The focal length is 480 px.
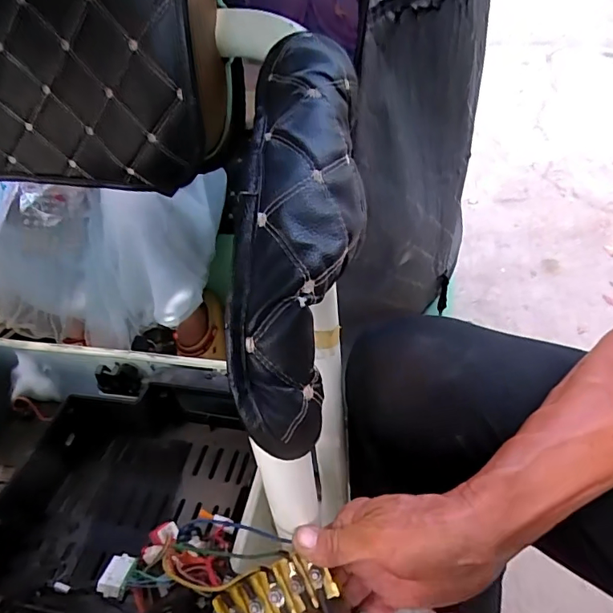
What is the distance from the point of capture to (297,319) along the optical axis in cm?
22.5

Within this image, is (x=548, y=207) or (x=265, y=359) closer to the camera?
(x=265, y=359)

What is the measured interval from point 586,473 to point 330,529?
0.572 feet

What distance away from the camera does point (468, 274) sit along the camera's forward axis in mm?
1395

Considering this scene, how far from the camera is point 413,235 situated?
64.7cm

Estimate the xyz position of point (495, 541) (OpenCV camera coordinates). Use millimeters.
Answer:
(119, 147, 301)

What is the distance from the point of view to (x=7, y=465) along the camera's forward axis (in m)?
0.641

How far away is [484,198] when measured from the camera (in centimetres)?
165.3

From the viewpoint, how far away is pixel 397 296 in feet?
2.471

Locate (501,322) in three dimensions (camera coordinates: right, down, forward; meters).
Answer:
(0.492, 0.039, 1.207)

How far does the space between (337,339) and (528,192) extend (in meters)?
1.527

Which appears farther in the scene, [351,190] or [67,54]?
[67,54]

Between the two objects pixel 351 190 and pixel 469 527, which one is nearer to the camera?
pixel 351 190

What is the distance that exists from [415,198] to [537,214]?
3.792 ft

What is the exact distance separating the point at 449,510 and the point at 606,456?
0.361 ft

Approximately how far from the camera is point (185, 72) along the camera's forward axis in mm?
319

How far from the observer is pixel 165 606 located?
0.393m

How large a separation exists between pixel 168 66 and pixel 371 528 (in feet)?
1.077

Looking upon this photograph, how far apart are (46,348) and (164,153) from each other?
36.5 centimetres

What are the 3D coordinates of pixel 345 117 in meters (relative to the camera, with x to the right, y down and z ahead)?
(0.024, -0.115, 0.293)

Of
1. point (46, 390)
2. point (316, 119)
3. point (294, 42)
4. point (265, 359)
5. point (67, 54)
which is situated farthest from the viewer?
point (46, 390)

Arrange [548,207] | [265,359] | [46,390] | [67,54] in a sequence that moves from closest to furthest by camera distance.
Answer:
1. [265,359]
2. [67,54]
3. [46,390]
4. [548,207]

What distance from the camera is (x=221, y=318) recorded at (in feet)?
2.823
